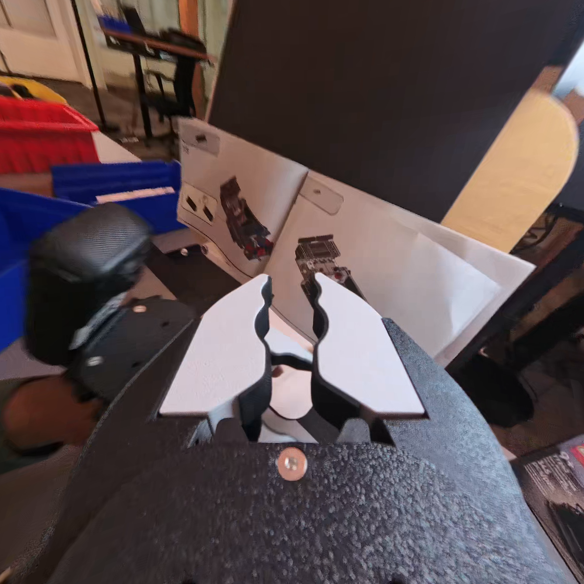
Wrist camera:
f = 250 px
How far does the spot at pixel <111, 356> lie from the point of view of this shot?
14.2 cm.
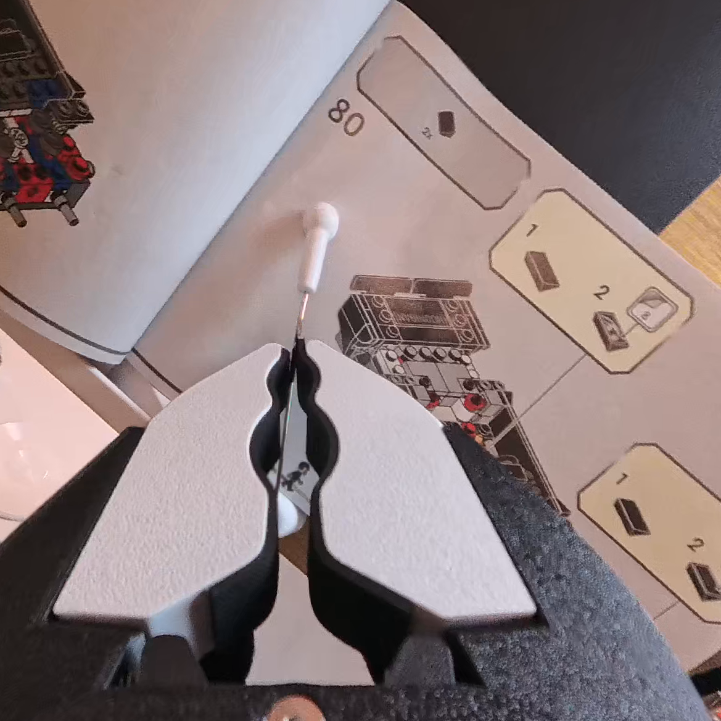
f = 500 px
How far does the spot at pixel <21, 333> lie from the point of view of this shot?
13.3 cm.
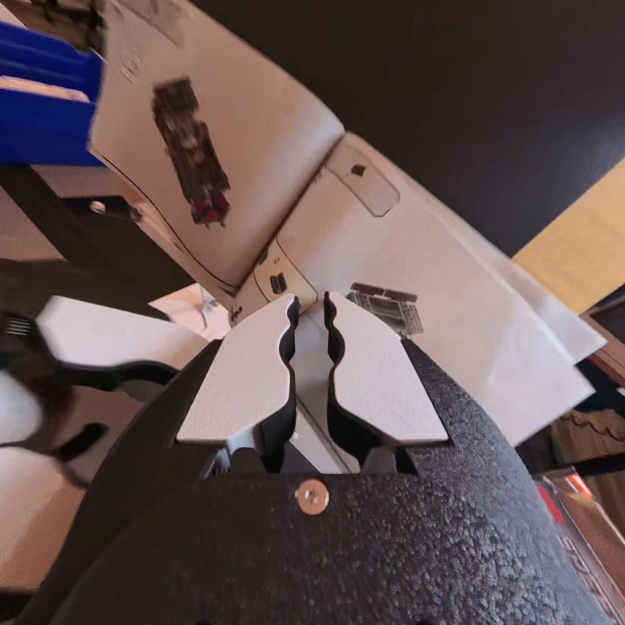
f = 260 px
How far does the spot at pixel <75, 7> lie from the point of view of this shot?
243.6 cm.
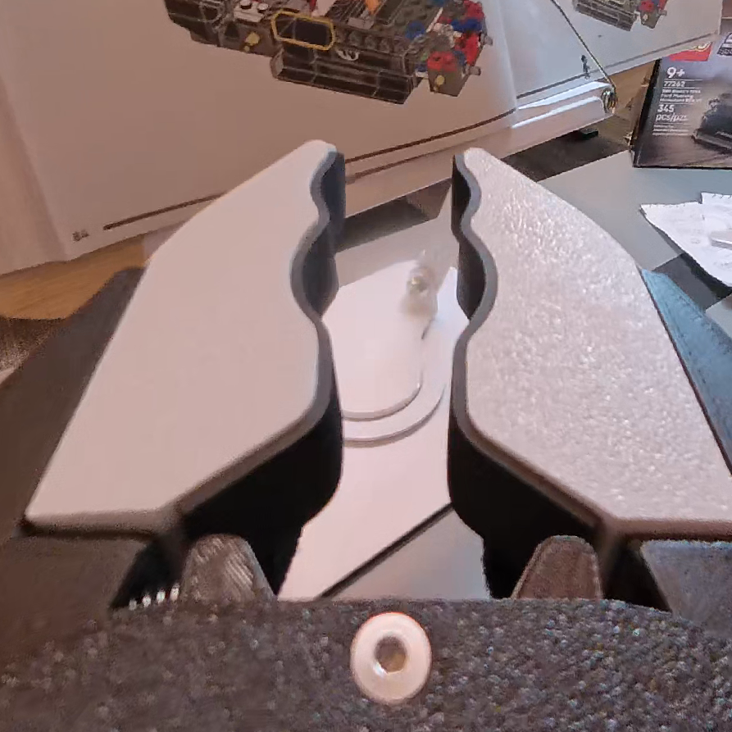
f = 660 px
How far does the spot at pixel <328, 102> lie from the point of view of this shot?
18.8 cm.
